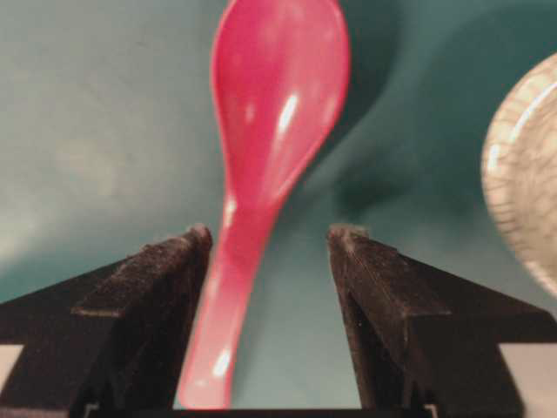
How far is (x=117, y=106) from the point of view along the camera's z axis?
18.1cm

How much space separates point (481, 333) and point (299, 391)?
114 mm

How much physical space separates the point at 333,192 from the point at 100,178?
7.7 cm

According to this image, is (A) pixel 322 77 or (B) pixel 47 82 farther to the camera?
(B) pixel 47 82

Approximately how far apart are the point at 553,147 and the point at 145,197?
121 millimetres

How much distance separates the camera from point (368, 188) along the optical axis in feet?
0.573

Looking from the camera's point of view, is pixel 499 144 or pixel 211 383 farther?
pixel 211 383

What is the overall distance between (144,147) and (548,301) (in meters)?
0.136

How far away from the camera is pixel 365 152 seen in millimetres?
172

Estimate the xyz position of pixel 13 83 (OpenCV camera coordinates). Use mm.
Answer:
(-85, -44, 185)

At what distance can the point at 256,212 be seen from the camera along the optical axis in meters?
0.169

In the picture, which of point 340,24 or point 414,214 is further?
point 414,214

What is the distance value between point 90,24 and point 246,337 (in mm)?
113

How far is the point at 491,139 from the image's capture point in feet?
0.473

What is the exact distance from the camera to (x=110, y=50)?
178mm

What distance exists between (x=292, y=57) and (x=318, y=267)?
6.7 centimetres

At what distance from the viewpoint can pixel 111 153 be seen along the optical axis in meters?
0.185

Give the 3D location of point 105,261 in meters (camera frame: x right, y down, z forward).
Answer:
(-0.058, 0.015, 0.193)

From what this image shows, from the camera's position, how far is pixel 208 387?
0.186 metres

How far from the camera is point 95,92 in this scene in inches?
7.14

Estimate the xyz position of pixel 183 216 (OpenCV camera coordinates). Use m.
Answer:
(-0.030, 0.000, 0.186)
